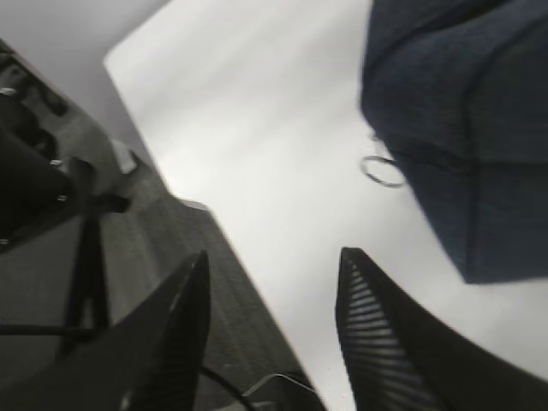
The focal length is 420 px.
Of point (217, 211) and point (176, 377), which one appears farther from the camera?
point (217, 211)

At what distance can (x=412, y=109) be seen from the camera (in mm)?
155

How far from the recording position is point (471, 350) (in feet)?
0.24

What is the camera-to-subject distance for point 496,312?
0.786 ft

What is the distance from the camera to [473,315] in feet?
0.80

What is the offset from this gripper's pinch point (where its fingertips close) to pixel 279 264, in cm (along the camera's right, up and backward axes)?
(0.4, -3.2, -20.3)

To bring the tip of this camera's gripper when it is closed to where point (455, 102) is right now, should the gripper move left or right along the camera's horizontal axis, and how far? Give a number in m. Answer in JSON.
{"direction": "right", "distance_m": 0.058}

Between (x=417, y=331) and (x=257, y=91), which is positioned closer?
(x=417, y=331)

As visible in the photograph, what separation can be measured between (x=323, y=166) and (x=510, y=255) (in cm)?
17.0

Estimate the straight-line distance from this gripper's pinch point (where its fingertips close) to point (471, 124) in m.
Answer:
0.09

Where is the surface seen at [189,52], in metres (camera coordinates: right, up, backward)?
(-0.118, 0.187, -0.575)

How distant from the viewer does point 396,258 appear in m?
0.28

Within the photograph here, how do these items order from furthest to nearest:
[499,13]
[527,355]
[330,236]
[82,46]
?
[82,46] → [330,236] → [527,355] → [499,13]

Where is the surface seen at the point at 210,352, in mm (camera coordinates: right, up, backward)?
(-194, -479, -1245)

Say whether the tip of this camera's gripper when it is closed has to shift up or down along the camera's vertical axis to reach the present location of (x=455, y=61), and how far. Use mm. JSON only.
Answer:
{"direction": "up", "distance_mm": 64}

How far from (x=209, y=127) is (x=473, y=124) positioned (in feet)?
1.15

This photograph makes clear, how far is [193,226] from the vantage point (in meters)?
1.56

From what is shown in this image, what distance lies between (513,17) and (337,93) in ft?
0.94

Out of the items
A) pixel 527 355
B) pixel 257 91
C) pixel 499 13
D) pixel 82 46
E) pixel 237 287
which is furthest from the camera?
pixel 237 287

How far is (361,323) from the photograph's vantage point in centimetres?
9.6

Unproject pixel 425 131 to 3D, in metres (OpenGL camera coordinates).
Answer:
(0.058, 0.023, -0.163)

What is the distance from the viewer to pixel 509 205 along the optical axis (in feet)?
0.63

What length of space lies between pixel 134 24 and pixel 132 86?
7.14 inches

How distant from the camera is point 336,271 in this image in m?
0.30

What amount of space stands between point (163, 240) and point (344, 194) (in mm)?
1364

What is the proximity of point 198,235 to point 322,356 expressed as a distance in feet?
4.24

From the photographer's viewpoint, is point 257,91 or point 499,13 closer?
point 499,13
